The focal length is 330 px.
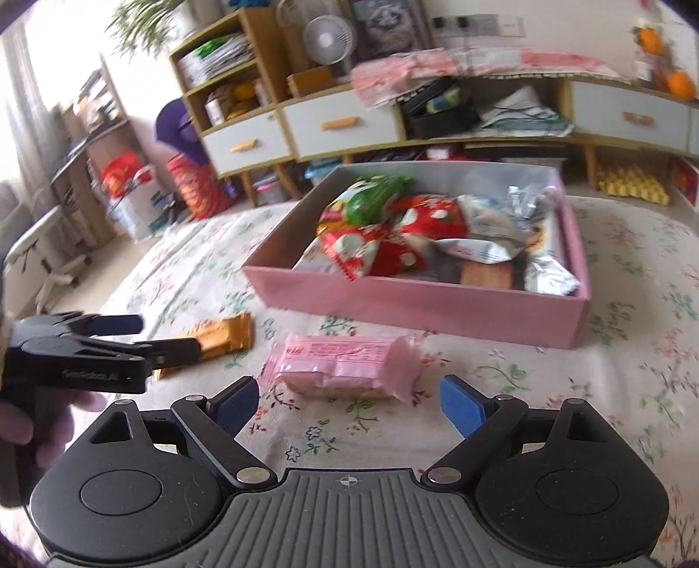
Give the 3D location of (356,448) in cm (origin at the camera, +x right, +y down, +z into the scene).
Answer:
(0.4, 8.3, 17.1)

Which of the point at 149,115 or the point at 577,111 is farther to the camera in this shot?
the point at 149,115

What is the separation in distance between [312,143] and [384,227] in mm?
933

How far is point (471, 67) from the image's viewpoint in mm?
687

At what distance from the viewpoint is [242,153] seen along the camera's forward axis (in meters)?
1.104

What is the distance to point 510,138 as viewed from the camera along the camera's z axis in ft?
2.512

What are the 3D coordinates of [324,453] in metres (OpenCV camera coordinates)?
(-0.015, 0.087, 0.173)

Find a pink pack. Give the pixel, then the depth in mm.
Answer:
(344, 364), 184 mm

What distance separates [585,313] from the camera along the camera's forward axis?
15.3 cm

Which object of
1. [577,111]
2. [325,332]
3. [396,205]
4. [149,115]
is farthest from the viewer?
[149,115]

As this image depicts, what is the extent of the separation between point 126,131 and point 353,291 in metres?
2.087

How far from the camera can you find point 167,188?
154.2 centimetres

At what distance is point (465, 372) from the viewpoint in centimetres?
18.9

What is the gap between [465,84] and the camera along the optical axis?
0.765 metres

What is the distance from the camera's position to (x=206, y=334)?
256 millimetres

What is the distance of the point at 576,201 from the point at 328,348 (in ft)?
1.023

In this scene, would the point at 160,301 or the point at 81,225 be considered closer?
the point at 160,301

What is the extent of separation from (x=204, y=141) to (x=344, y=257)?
1.217 meters
